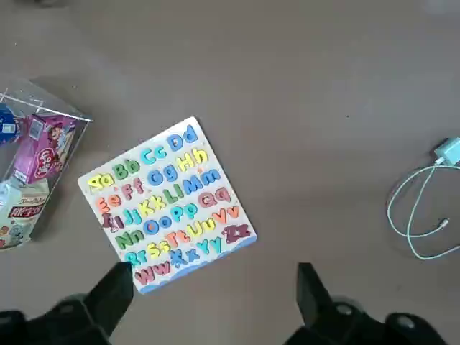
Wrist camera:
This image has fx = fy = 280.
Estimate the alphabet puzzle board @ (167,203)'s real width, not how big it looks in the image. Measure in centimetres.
30.1 centimetres

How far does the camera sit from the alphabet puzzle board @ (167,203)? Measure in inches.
24.0 inches

